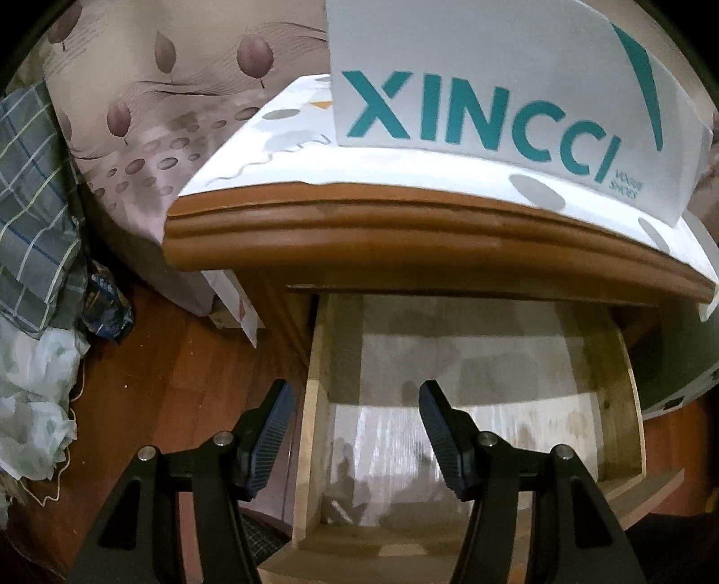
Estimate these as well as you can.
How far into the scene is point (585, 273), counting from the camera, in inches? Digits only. 3.8
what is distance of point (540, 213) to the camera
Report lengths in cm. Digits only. 9.3
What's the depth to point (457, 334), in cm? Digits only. 31.0
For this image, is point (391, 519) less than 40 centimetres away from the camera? Yes
